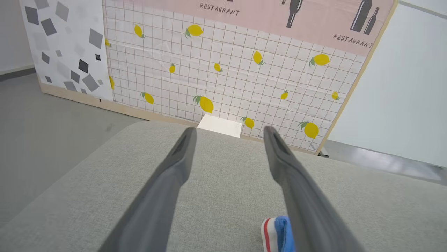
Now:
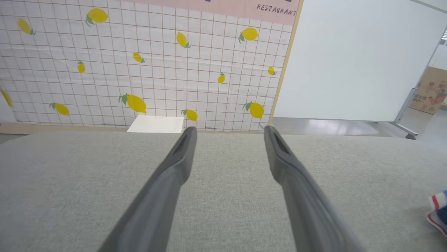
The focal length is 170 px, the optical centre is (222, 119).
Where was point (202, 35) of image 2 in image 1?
[276, 56]
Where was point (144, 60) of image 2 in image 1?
[221, 70]
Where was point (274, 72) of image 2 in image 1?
[338, 98]
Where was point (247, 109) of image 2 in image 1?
[302, 127]
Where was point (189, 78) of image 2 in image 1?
[255, 91]
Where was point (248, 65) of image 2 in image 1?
[312, 87]
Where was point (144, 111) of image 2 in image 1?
[210, 112]
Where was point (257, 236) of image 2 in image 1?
hidden
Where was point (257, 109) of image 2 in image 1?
[312, 129]
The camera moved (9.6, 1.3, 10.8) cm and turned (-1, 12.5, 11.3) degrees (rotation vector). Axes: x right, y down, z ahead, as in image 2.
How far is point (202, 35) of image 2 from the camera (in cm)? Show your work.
Match in image 1: (276, 56)
Lens distortion: small
Without the rotation = (276, 56) rotated by (1, -12.5, -11.3) degrees = (225, 49)
Shift in x = 225 − 202 = 23 px
Pixels from centre = 225 − 222 = 3 px
Depth = (focal length × move right − pixels from centre × move ahead) ÷ shift = (170 × 9.6 − 3 × 10.8) ÷ 23 = (1632 − 32.4) ÷ 23 = 1599.6 ÷ 23 = 69.5 cm
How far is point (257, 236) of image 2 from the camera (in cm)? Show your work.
Match in image 1: hidden, so can't triangulate
Estimated depth ≈ 17.4 cm
